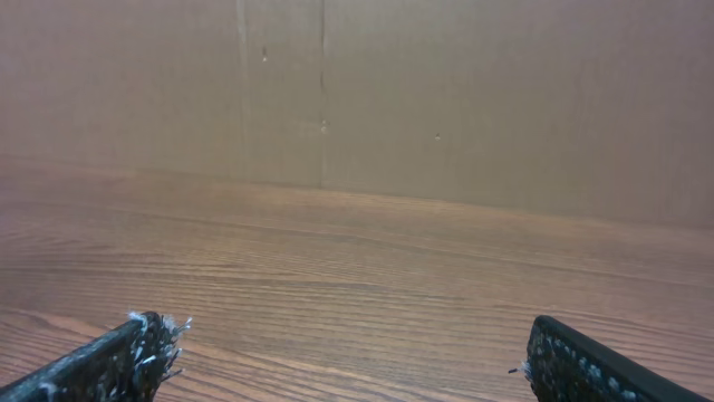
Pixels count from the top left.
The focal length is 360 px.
If I'm looking through this camera, how far away is the spot at pixel <414, 145>?
A: 60 centimetres
B: 21 centimetres
C: 36 centimetres
D: 13 centimetres
Answer: A
Camera-to-spot at pixel <66, 158> range?
A: 108 centimetres
B: 51 centimetres
C: 75 centimetres
D: 158 centimetres
Answer: C
Depth of the spot at pixel <596, 308> from the viewer?
A: 38 centimetres
B: 54 centimetres
C: 110 centimetres
D: 77 centimetres
Answer: A
What is the depth value of the spot at pixel <543, 281>?
A: 25 centimetres
B: 42 centimetres
Answer: B
What's the camera depth reading for the spot at pixel <122, 276>?
A: 41 centimetres
B: 81 centimetres
C: 160 centimetres
D: 21 centimetres
Answer: A
What's the range from the camera to the spot at pixel <559, 70>?
A: 24 centimetres
B: 11 centimetres
C: 52 centimetres
D: 113 centimetres
Answer: C
